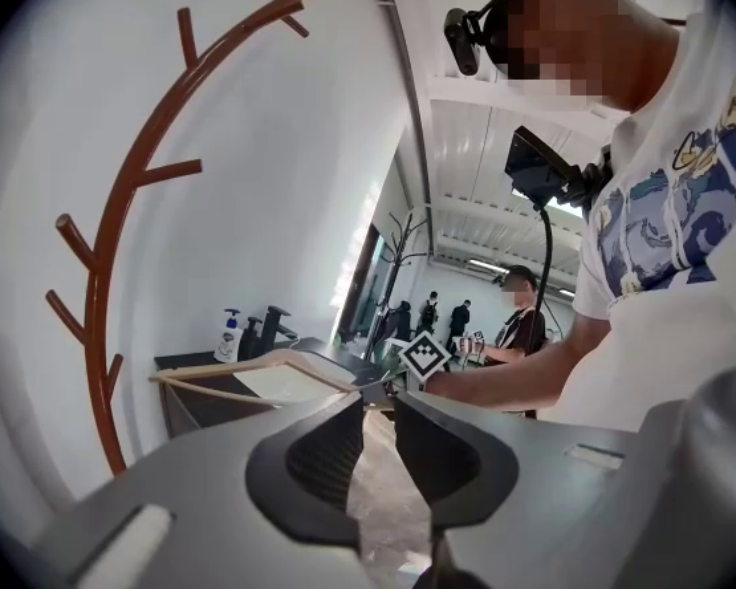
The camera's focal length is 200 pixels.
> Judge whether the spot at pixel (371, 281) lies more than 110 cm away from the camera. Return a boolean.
True
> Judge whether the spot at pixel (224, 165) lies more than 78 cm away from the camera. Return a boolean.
False
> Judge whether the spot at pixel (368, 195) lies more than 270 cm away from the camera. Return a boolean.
False
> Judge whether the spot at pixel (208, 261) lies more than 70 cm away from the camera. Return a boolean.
False
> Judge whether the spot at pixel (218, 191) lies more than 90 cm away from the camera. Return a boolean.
False
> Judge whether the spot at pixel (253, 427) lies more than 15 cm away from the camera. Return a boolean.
False
